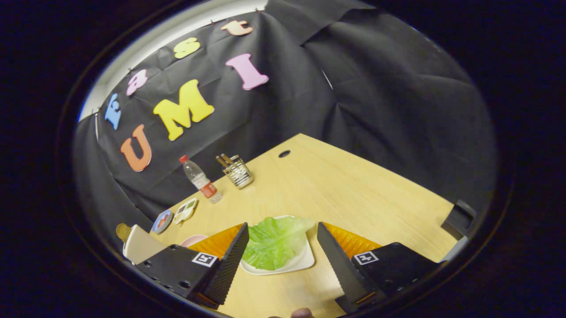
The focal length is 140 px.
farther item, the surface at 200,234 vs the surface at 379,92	the surface at 379,92
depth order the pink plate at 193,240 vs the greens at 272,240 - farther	the pink plate
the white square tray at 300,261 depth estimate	15.8 centimetres
